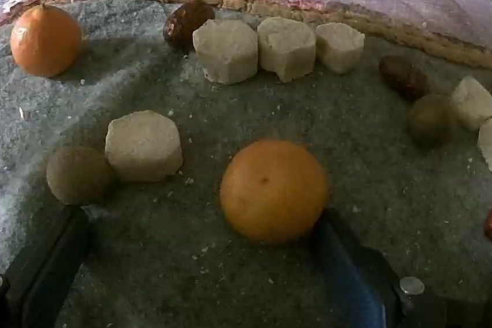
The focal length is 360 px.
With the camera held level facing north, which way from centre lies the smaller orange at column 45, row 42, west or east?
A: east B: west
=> B
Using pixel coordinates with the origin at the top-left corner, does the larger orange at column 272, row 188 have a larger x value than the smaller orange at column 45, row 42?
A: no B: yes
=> B
